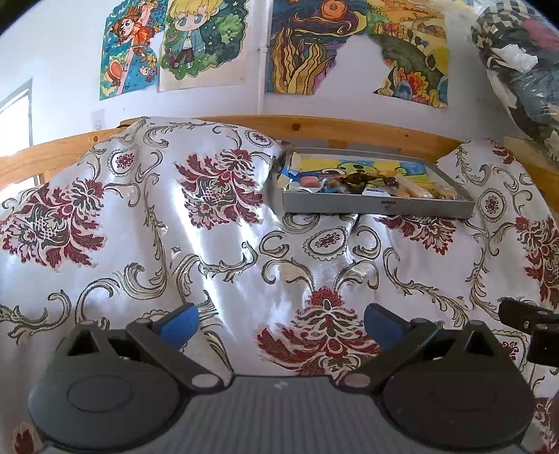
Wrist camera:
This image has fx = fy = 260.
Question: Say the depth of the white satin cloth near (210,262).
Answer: approx. 308 millimeters

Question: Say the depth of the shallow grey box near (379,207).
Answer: approx. 394 millimeters

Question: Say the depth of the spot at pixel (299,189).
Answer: approx. 394 millimeters

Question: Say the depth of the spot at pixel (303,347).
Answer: approx. 239 millimeters

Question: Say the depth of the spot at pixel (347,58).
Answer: approx. 553 millimeters

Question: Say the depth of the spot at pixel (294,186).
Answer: approx. 405 millimeters

